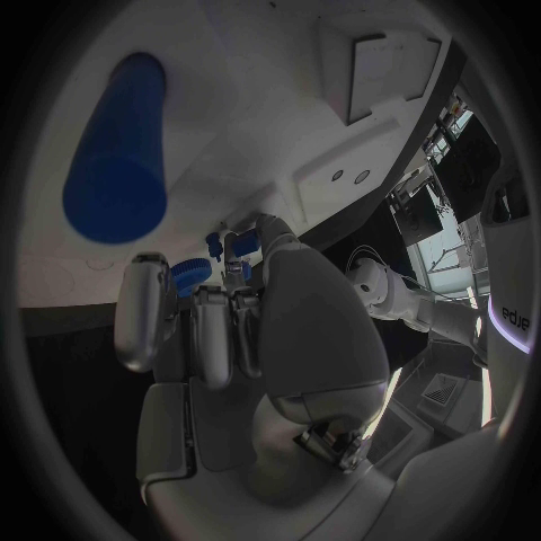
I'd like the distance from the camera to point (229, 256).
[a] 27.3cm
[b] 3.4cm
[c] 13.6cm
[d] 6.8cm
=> c
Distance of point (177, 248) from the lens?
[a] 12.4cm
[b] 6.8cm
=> a
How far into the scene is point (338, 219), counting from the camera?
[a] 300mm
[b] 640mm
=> a
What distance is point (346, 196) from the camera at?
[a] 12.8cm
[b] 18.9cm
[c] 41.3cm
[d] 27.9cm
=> b
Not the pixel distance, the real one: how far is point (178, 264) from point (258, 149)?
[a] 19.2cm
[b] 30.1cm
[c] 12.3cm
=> c
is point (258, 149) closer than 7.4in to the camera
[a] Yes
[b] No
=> a
